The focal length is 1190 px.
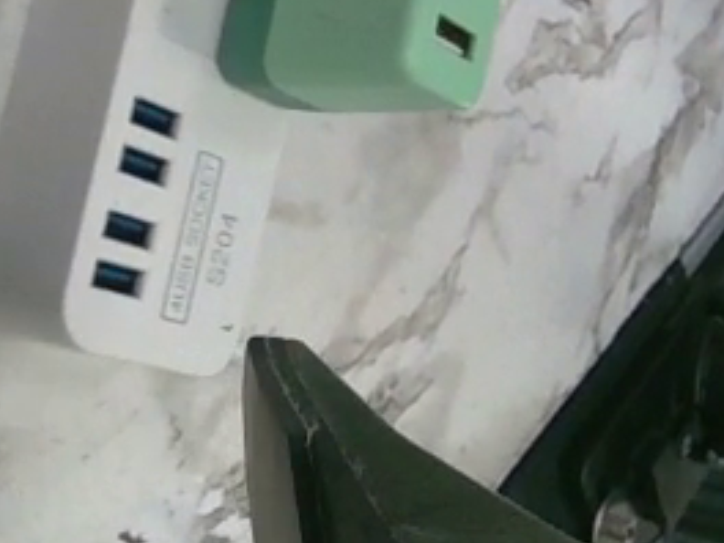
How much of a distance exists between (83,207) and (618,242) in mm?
273

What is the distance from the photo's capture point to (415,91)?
0.212 meters

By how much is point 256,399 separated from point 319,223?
0.176 meters

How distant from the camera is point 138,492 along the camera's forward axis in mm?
271

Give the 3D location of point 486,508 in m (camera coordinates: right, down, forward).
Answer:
(0.009, 0.018, 0.095)

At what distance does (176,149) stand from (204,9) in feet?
0.090

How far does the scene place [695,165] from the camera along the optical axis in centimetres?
48.8

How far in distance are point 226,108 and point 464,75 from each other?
4.8 centimetres

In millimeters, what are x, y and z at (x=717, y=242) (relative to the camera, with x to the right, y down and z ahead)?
(139, -12, 509)

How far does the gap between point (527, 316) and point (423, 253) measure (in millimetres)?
65

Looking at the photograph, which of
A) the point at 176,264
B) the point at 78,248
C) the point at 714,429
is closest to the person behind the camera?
the point at 78,248

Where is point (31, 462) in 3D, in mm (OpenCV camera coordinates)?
(-70, 40, 244)

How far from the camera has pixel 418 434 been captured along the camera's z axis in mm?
359

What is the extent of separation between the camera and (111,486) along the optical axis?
263 millimetres

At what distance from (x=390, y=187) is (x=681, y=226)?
0.613ft

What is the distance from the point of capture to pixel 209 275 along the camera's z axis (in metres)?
0.236

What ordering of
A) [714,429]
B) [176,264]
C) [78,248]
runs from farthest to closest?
[714,429] → [176,264] → [78,248]

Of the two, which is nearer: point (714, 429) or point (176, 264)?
point (176, 264)

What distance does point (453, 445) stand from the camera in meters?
0.374

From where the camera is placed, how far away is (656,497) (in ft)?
1.493

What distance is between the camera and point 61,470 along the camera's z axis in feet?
0.825
